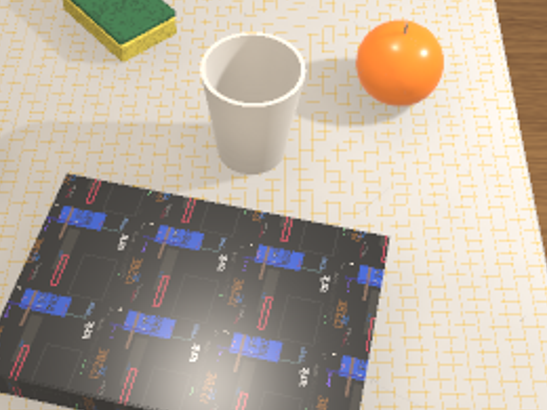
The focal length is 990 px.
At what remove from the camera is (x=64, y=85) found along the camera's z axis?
0.77 m

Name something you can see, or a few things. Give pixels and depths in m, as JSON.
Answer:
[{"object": "cup", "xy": [251, 80], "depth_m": 0.717}, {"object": "sponge", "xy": [118, 11], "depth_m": 0.784}, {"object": "book", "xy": [194, 320], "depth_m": 0.617}]

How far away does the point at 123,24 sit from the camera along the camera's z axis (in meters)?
0.78

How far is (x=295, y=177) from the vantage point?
71.9 cm

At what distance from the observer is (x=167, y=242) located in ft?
2.14

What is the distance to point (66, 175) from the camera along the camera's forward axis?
68.3 cm

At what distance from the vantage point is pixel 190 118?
0.75 meters

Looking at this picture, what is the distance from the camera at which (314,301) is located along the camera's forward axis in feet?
2.06
